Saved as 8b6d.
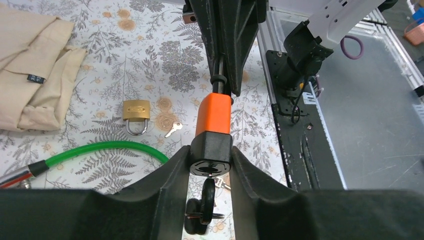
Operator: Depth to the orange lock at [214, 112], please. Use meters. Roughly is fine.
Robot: 0.12 meters
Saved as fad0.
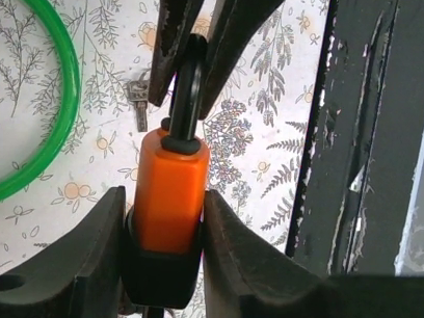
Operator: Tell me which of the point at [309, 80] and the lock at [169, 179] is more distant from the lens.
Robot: The point at [309, 80]
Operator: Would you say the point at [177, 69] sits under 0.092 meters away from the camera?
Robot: No
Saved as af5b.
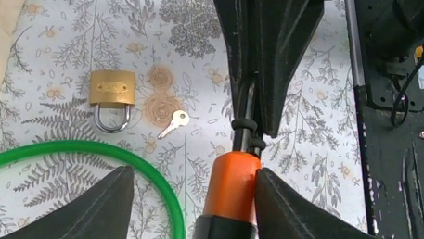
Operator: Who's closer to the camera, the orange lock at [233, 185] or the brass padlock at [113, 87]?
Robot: The orange lock
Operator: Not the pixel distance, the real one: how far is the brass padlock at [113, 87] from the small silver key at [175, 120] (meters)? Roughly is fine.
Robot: 0.08 meters
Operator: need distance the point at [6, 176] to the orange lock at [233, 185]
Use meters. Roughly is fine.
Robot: 0.32 meters
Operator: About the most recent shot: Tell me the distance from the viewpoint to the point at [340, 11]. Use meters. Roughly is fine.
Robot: 0.56 meters
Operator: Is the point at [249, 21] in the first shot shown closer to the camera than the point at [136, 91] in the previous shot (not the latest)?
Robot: Yes
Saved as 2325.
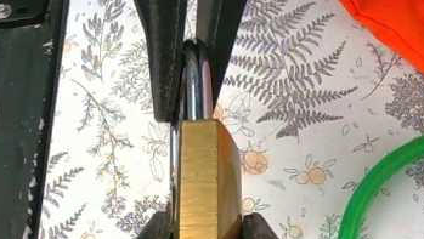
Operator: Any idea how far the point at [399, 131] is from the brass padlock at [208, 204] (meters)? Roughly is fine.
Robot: 0.28 meters
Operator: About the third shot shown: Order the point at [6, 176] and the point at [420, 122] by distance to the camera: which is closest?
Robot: The point at [6, 176]
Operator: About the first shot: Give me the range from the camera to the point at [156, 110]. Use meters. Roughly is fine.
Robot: 0.43 meters
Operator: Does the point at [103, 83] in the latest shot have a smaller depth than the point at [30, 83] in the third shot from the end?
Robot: No
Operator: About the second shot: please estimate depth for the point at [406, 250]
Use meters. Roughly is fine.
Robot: 0.47 meters
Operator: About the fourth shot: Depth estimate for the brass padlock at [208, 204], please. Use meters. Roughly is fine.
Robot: 0.12 meters
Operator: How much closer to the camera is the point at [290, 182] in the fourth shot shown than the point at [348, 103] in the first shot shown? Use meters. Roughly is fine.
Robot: 0.21 meters
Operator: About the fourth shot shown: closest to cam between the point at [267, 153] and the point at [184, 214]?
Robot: The point at [184, 214]
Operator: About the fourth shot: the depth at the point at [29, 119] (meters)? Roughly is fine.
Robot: 0.41 meters
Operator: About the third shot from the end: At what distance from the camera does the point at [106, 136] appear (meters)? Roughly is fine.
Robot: 0.34 meters
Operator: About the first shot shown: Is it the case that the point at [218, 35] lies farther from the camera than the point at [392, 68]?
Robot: No
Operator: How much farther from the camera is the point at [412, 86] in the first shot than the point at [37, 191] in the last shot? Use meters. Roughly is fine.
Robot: 0.29 meters
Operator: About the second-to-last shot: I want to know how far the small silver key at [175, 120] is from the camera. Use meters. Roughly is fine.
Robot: 0.45 meters
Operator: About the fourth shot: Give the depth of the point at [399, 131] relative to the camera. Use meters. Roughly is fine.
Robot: 0.37 meters
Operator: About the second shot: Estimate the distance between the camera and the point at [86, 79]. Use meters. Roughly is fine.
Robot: 0.33 meters
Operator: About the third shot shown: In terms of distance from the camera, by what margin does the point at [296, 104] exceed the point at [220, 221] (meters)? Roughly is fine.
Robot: 0.34 meters
